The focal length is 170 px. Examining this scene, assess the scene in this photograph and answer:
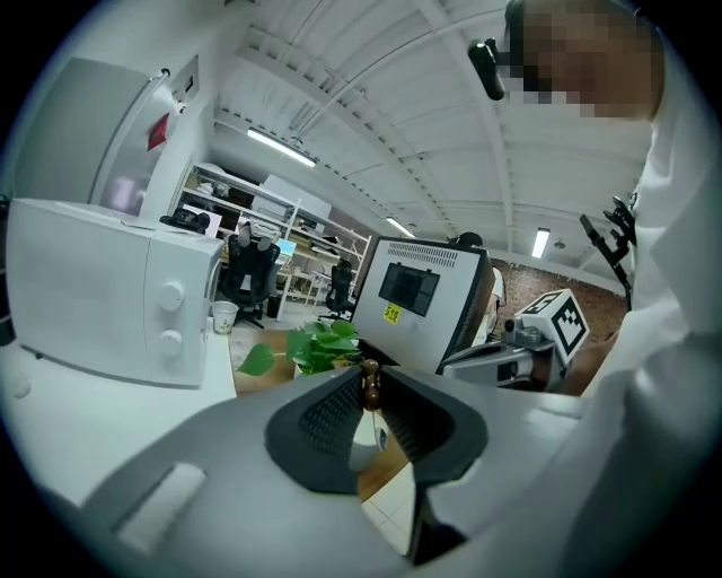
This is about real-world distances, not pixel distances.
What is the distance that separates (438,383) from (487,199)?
3.35 meters

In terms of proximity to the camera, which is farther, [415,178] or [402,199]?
[402,199]

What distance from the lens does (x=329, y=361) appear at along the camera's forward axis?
36.3cm

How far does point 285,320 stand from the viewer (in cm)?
233.5

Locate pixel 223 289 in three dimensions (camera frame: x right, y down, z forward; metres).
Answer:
(-1.351, 0.020, 1.378)

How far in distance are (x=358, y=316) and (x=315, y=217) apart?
3.12 meters

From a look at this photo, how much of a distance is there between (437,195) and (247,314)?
3.61 metres

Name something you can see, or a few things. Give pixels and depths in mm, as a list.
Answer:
- spoon (369, 382): 106 mm

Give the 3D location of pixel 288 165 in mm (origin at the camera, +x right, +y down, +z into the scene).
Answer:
(-1578, -2556, 2943)

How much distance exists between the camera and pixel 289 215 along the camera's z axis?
2945 millimetres

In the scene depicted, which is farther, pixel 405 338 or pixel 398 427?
pixel 405 338

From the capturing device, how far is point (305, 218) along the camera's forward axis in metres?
3.36

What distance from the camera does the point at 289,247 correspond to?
2.34 meters

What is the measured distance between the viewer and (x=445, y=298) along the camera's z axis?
0.46 meters

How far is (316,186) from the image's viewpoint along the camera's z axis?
11.652ft

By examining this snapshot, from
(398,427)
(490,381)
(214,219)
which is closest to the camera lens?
(398,427)

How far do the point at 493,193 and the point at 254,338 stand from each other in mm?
3301

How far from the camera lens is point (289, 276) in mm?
2112
